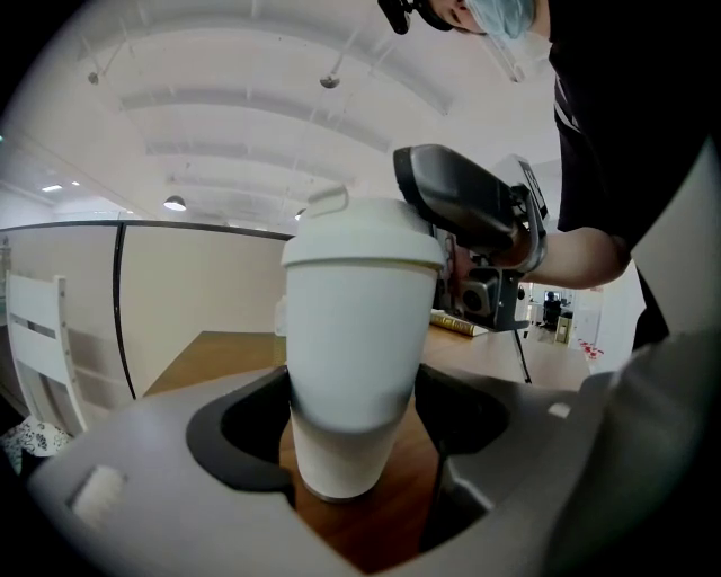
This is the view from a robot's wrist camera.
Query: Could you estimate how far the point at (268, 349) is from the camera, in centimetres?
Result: ~32.6cm
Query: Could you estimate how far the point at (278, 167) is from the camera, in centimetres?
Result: ~337.8cm
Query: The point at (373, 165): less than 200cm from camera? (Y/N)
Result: N
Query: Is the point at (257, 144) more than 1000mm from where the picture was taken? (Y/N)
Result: Y
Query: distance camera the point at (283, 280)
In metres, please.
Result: ~0.445m
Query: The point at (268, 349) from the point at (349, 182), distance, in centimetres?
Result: ~485.5cm
